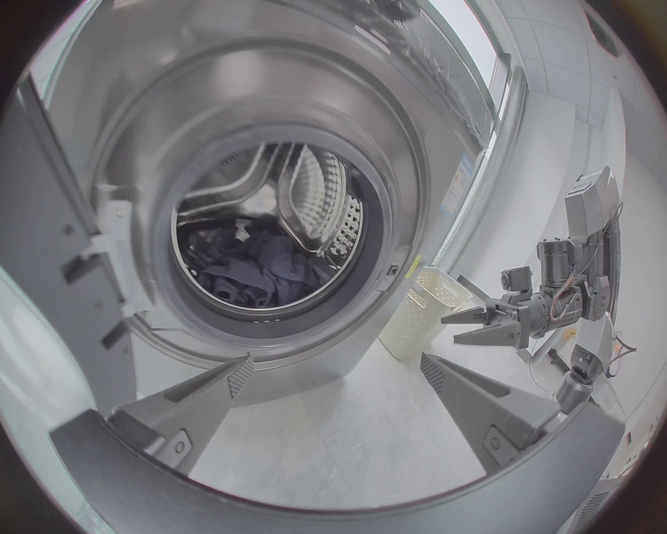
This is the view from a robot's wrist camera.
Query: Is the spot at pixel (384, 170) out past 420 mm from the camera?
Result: no
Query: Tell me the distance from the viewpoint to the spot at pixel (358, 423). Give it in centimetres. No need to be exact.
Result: approx. 44 cm
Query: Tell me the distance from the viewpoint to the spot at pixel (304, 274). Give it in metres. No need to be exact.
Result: approx. 0.40 m
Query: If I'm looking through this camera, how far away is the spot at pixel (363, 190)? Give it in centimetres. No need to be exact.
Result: approx. 22 cm
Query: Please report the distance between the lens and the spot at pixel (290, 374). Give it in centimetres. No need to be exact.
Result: approx. 37 cm
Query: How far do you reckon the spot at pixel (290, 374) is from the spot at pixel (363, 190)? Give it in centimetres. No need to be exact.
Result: approx. 40 cm
